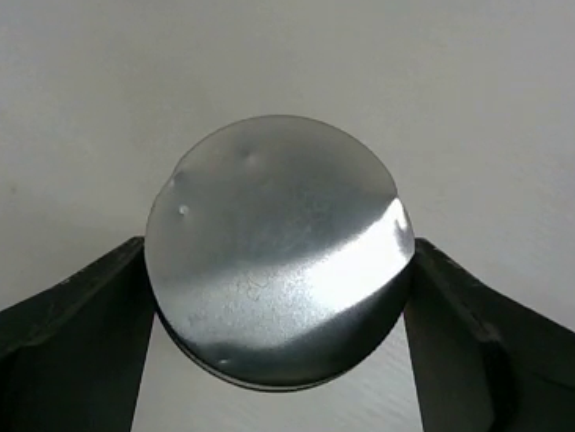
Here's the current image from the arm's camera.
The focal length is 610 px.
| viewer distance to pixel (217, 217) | 12.8 centimeters |
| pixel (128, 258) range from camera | 12.9 centimeters |
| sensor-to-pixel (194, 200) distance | 12.9 centimeters |
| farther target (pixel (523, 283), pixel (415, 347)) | Pixel (523, 283) |
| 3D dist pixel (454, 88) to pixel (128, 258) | 27.7 centimeters |
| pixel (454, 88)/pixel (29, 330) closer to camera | Pixel (29, 330) |
